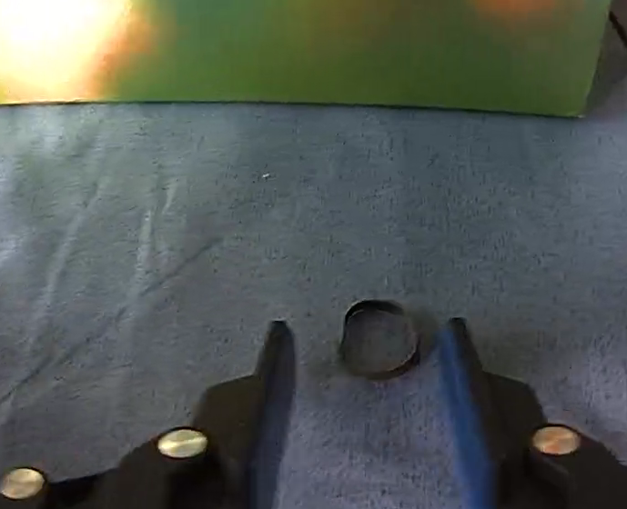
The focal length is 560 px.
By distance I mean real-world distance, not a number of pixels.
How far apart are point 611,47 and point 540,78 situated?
58 millimetres

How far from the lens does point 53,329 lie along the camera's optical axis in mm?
151

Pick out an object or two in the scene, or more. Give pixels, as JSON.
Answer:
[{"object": "small dark band", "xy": [379, 338]}]

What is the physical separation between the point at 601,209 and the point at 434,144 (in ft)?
0.181

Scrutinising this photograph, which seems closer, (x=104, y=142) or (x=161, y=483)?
(x=161, y=483)

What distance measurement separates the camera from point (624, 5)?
194mm

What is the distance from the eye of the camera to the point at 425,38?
0.151m

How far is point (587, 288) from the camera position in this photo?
0.134m

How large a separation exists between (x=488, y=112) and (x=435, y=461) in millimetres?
112

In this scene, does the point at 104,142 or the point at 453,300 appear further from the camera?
the point at 104,142

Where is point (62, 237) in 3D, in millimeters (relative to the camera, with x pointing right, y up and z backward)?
(-82, 4, -170)

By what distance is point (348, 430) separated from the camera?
0.410 feet

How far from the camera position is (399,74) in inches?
6.48

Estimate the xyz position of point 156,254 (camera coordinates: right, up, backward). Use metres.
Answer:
(-0.046, -0.001, -0.161)

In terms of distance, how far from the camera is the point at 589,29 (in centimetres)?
13.5

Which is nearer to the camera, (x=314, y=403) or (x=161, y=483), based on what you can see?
(x=161, y=483)

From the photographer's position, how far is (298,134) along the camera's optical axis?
0.588 ft

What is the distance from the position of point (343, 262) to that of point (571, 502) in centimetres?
9.6
